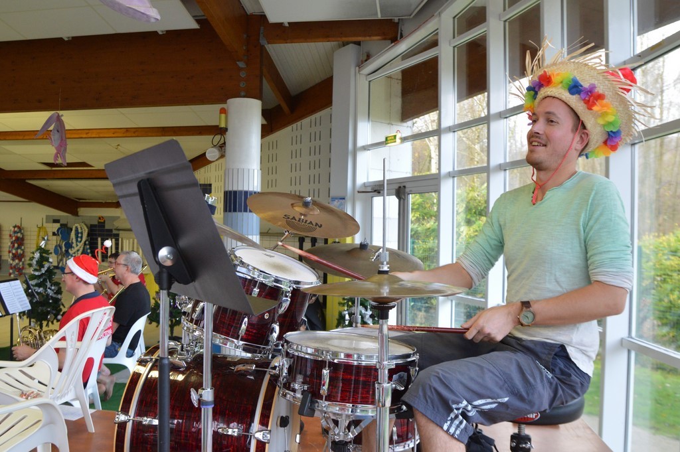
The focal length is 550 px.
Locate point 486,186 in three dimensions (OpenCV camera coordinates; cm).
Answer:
(130, -35, 488)

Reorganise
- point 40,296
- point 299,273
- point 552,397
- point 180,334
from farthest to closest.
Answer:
point 180,334 → point 40,296 → point 299,273 → point 552,397

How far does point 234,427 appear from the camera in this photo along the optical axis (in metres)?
2.14

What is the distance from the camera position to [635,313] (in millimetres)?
2963

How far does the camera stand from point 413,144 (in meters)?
6.25

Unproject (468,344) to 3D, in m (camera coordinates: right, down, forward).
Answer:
(0.47, 0.43, 2.01)

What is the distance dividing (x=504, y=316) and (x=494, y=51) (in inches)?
137

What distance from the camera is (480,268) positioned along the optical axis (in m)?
2.21

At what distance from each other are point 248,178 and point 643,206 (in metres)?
4.60

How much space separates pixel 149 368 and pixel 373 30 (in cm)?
496

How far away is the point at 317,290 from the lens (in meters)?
1.60

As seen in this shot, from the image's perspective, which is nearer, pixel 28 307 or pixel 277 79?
pixel 28 307

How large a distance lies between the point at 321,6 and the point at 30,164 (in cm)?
1213

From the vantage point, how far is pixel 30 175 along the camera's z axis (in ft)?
52.1

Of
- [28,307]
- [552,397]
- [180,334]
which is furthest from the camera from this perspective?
[180,334]

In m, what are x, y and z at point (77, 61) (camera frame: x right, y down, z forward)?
(-3.48, -2.18, 7.30)

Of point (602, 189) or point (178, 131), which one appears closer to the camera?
point (602, 189)

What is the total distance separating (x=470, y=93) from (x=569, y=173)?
345 centimetres

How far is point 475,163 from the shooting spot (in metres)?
5.07

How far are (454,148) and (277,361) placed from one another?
12.3ft

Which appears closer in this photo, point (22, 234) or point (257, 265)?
point (257, 265)

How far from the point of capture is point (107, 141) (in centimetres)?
1164

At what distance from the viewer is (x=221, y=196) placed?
39.0ft
